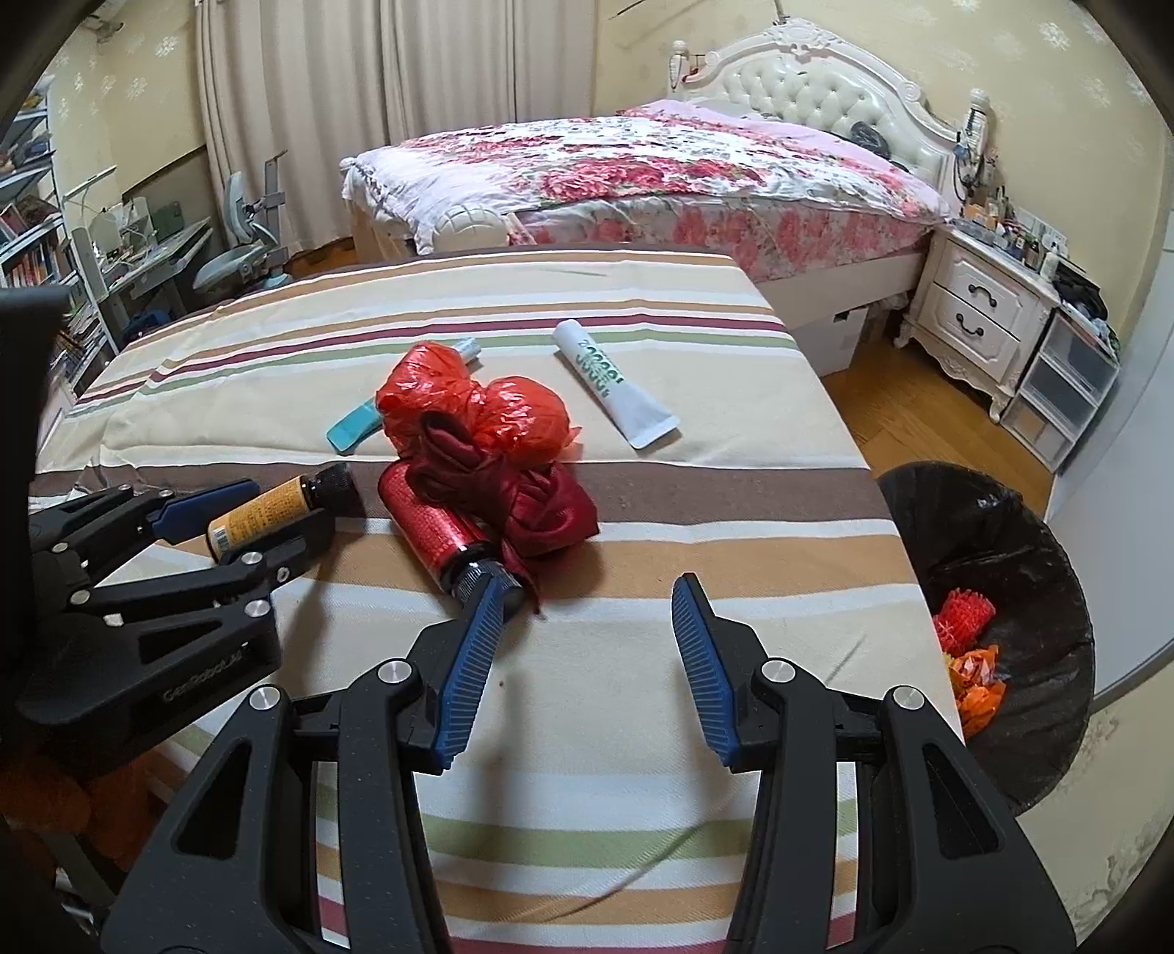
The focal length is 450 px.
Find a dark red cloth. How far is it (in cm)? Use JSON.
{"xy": [540, 511], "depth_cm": 14.6}
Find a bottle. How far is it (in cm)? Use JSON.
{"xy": [450, 544], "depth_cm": 13.6}
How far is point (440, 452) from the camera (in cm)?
14.1
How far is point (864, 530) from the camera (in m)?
0.158
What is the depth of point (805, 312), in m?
0.992
